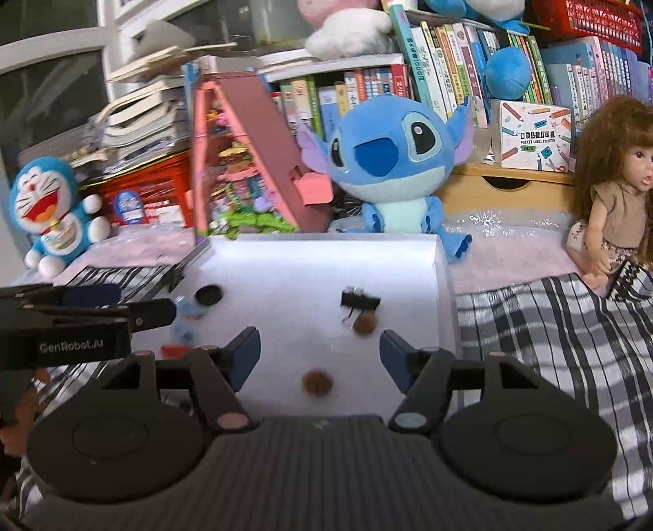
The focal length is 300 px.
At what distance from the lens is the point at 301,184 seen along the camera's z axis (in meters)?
0.363

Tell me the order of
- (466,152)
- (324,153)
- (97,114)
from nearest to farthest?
(466,152), (324,153), (97,114)

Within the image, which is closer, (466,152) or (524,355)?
(524,355)

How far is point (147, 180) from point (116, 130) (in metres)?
0.121

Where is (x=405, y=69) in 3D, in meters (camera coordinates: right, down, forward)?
(0.105, -0.245, 0.326)

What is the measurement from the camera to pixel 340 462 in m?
0.045

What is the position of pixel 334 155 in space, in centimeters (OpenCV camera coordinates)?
(1.2, -11.7, 32.6)

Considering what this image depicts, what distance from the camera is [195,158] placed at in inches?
13.35

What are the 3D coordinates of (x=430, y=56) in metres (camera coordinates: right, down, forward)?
(0.158, -0.299, 0.355)

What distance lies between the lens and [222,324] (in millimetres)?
278

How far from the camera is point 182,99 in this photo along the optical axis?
0.413 m

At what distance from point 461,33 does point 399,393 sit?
18.21 inches

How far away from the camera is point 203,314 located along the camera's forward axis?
293mm

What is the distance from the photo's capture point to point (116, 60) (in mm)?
560

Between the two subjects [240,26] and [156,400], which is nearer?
[156,400]

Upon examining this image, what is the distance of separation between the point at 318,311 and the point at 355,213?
211 millimetres

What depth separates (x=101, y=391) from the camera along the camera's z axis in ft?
0.184

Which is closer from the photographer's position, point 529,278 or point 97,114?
point 529,278

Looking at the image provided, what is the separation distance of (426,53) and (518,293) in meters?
0.351

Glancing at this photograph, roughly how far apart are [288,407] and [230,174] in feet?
0.931

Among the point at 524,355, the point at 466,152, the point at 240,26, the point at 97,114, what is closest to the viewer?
the point at 524,355

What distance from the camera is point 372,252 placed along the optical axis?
334mm

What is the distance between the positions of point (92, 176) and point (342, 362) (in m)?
0.635
